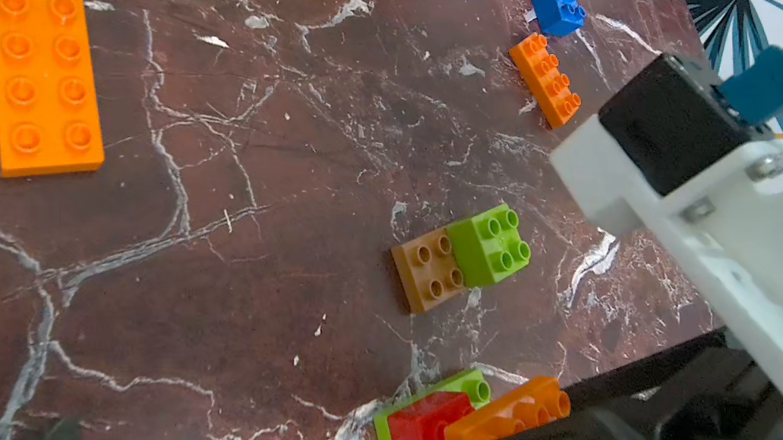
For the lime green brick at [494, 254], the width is 36 millimetres.
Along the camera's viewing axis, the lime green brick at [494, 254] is 253 millimetres out.
